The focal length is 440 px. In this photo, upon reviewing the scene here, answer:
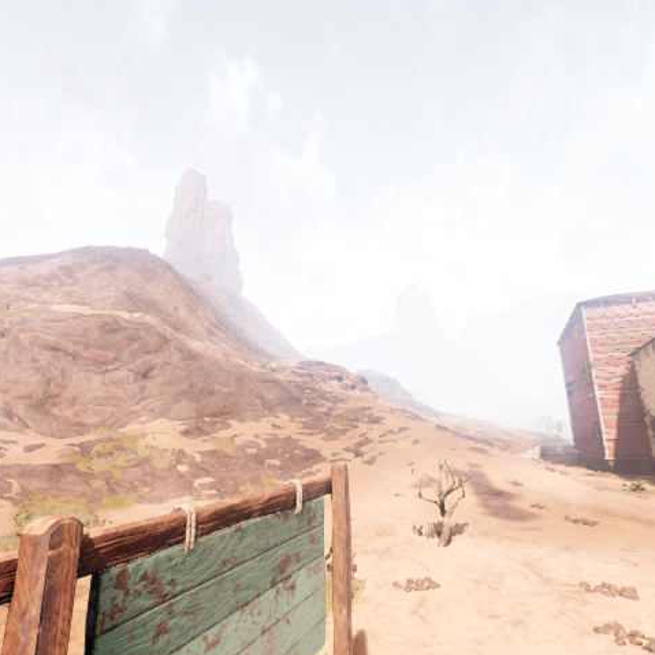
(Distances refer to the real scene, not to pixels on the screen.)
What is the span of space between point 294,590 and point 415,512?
11648 mm

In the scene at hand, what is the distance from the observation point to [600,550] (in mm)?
9848

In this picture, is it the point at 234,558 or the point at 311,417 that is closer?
the point at 234,558

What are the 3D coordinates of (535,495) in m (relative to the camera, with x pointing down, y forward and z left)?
(5.79, 15.23, -7.12)

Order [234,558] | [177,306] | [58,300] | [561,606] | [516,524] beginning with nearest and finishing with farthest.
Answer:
[234,558] < [561,606] < [516,524] < [58,300] < [177,306]

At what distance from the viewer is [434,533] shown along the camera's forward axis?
11.3 metres

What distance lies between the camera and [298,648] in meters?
3.24

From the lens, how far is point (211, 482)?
54.7 feet

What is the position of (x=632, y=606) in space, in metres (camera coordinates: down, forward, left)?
(4.24, 6.78, -4.62)

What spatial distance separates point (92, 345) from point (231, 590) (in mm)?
25858

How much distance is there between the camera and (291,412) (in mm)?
24799

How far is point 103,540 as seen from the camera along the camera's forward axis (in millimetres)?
1820

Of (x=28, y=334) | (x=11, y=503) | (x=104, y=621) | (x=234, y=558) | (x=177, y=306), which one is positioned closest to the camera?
(x=104, y=621)

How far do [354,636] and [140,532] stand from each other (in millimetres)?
5128

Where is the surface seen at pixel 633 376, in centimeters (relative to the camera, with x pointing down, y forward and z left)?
(319, 2838, -1965)

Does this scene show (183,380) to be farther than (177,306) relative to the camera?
No

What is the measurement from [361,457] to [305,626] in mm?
16971

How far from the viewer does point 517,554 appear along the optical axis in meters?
9.58

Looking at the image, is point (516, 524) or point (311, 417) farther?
point (311, 417)

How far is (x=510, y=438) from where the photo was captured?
58758 mm

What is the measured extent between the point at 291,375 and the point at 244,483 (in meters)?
14.1

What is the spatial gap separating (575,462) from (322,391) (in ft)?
77.9

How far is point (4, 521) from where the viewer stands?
12434 mm
